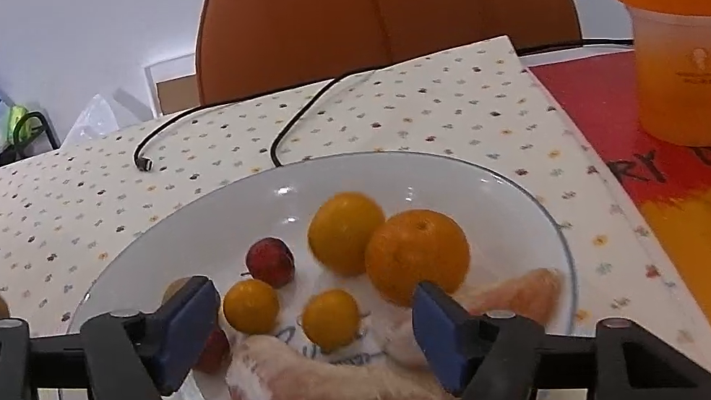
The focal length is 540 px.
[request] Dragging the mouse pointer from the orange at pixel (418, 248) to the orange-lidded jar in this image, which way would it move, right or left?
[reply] Right.
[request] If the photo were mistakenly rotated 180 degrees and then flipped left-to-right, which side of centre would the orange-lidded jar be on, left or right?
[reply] Right.
